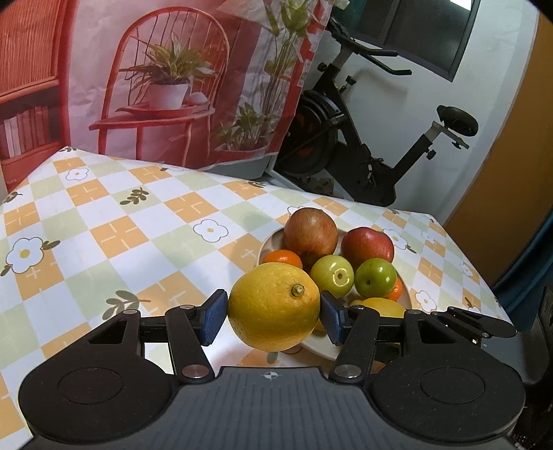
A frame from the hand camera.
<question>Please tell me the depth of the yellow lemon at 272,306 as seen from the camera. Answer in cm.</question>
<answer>roughly 12.5 cm</answer>
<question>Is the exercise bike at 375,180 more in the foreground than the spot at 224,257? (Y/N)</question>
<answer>N</answer>
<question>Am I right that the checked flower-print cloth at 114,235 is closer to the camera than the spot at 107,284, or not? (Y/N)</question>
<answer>N</answer>
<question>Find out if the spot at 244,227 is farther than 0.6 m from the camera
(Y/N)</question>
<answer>N</answer>
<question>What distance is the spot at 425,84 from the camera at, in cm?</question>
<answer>roughly 103.3 cm</answer>
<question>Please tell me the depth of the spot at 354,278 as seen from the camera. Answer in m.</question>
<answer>roughly 0.262 m</answer>
